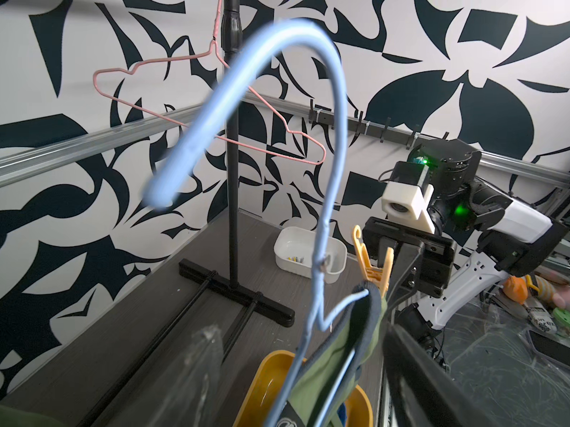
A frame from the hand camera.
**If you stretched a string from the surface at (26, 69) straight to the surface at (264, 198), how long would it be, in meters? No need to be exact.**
0.72

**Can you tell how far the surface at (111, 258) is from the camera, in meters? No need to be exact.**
0.66

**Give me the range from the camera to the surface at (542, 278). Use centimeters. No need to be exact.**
78

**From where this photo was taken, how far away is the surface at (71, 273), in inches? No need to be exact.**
23

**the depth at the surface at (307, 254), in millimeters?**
901

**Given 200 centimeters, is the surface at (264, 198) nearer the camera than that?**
yes

